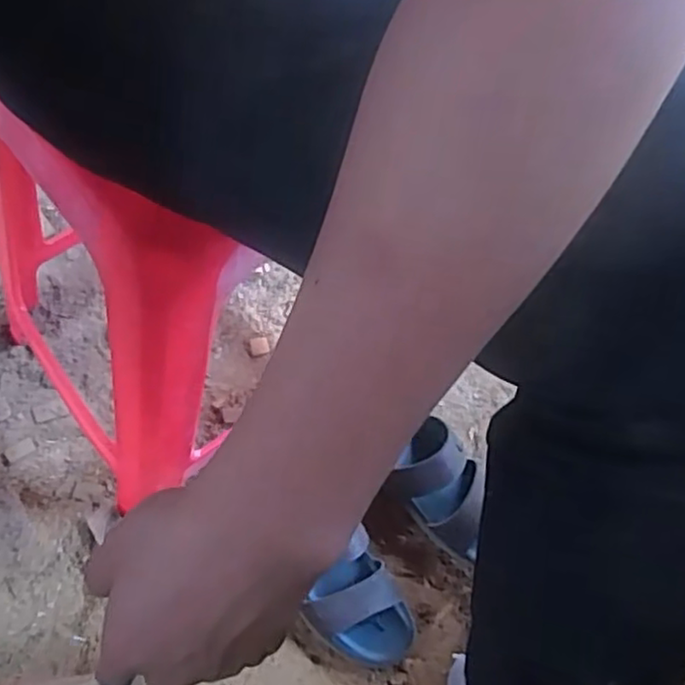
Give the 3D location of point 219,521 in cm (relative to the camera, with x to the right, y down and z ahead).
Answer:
(-4.0, 5.8, 21.2)

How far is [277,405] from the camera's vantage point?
212 millimetres

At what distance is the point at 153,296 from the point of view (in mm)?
462

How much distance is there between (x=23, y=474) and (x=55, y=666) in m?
0.222

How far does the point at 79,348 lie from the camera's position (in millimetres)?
863

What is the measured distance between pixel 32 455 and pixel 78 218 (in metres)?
0.432

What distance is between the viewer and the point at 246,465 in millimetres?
212

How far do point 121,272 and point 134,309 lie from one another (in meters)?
0.028

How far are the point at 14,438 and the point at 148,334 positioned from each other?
413 millimetres

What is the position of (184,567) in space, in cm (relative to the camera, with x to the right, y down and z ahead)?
(-5.5, 7.9, 22.7)

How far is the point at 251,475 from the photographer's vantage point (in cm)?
21.1

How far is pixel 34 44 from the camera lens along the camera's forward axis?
13.60 inches

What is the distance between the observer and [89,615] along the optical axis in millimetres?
711

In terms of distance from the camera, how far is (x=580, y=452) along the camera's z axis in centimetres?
27.8

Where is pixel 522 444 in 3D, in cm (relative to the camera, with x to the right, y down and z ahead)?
(7.8, 4.7, 31.5)

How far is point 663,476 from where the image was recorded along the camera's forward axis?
0.253 metres

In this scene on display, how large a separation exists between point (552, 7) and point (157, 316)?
0.345 meters
